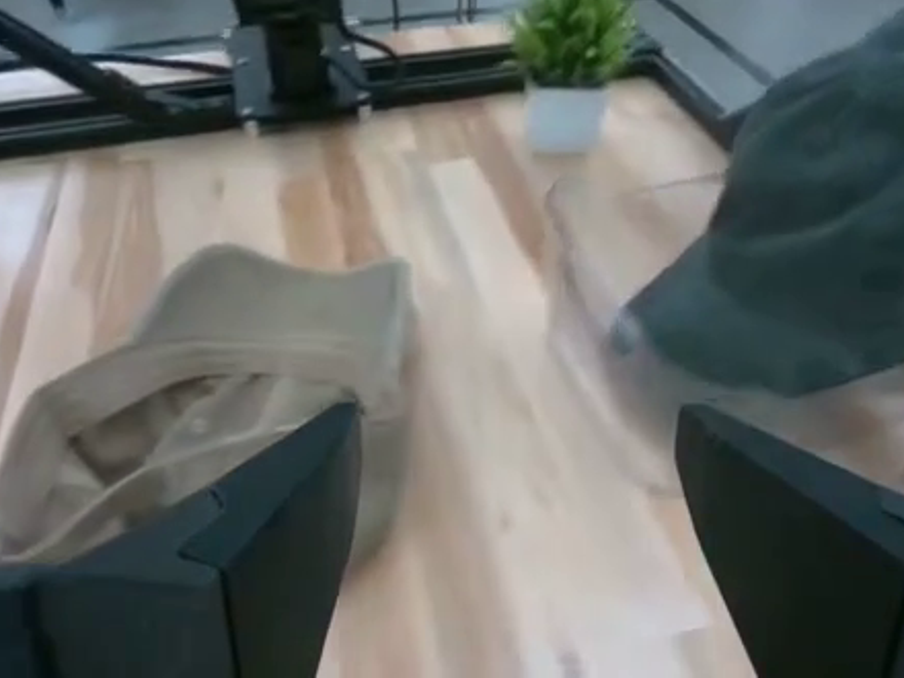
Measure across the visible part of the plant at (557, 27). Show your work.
Physical span: about 9.5 cm
Edges: (512, 39), (632, 9)
Span in pixels = sqrt((632 - 512)^2 + (39 - 9)^2) = 124 px
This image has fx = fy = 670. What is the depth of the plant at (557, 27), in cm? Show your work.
Depth = focal length * physical span / span in pixels = 670 * 9.5 / 124 = 51.3 cm
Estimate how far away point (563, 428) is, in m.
0.40
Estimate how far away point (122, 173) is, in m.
0.58
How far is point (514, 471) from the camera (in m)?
0.37
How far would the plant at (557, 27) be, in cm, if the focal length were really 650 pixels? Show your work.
Depth = focal length * physical span / span in pixels = 650 * 9.5 / 124 = 49.8 cm
